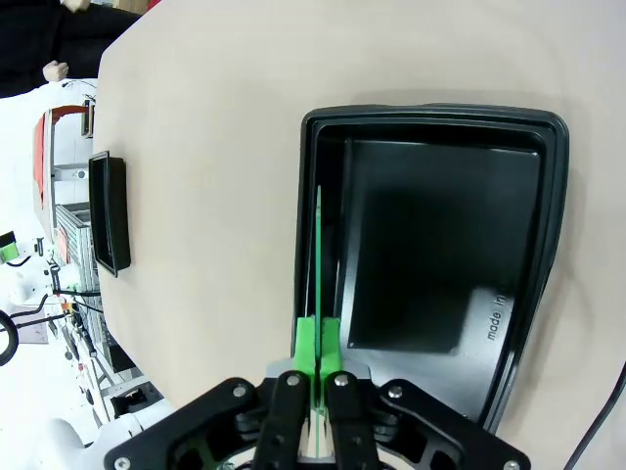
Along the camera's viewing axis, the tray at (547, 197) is 118 millimetres out.
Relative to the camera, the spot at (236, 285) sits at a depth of 307 millimetres.
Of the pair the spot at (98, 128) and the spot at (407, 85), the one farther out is the spot at (98, 128).
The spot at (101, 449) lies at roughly 503 millimetres from the camera.
